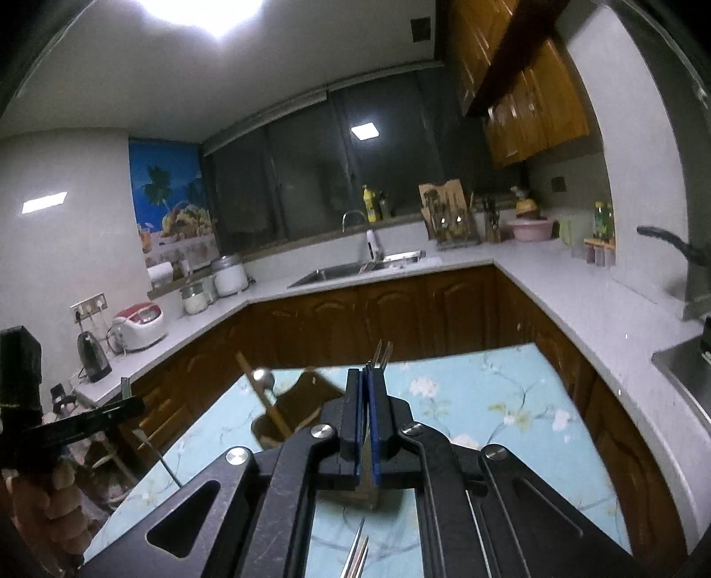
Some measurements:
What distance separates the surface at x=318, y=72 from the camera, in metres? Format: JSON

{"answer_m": 1.52}

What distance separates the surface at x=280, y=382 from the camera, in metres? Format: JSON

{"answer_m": 0.68}

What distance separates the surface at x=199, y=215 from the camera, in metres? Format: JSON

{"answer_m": 2.12}

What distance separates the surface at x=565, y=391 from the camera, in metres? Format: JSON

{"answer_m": 0.39}

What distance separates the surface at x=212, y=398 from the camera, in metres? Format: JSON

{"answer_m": 1.27}

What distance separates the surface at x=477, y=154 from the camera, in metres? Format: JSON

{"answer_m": 1.73}

